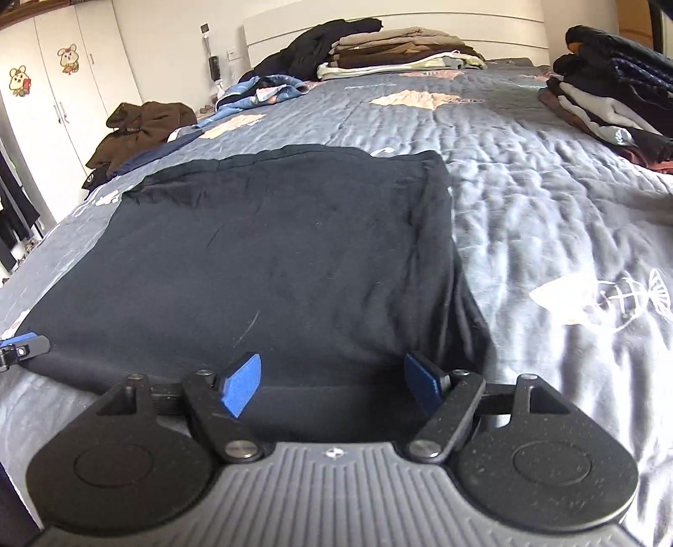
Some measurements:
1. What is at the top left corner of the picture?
It is a white wardrobe with cartoon stickers on its doors.
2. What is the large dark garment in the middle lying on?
It is lying on a bed with a grey-blue quilted cover.
3. Work out how far the blue garment at (261,91) is from the camera's viewpoint.
95.8 centimeters
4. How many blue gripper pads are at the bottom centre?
Two blue pads.
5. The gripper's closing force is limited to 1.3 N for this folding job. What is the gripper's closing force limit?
The closing force limit is 1.3 N.
